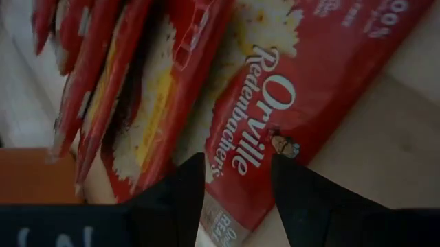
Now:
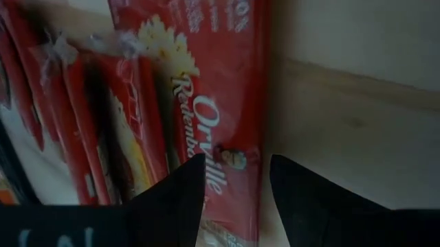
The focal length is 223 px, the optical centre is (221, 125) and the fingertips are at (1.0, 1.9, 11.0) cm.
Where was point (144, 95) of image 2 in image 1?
[213, 29]
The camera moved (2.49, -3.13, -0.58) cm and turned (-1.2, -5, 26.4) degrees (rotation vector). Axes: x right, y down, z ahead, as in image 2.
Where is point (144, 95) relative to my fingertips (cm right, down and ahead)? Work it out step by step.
Match in image 1: (213, 29)
Lens distortion: small
With the camera's turn undone = (213, 29) rotated by (1.2, 5, -26.4) degrees = (189, 34)
Shift in y = 34 - 95 = -61 px
Pixels from centre = 34 - 125 = -91 px
Depth = (focal length * move down - pixels from centre * move ahead) / shift = (223 * (-3.13) - (-91) * (-0.58)) / (-61) = (-697.99 - 52.78) / (-61) = -750.77 / (-61) = 12.3 cm
Right of the camera = (x - centre x) * depth / focal length = (144 - 221) * 12.3 / 223 = -4.2 cm
Down from the camera = (y - centre y) * depth / focal length = (95 - 125) * 12.3 / 223 = -1.7 cm
From the fingertips = (right, down, depth) - fingertips = (-4.2, -1.7, 12.3) - (1.0, 1.9, 11.0) = (-5.2, -3.6, 1.3) cm
Would closing now pinch that exact spot? no
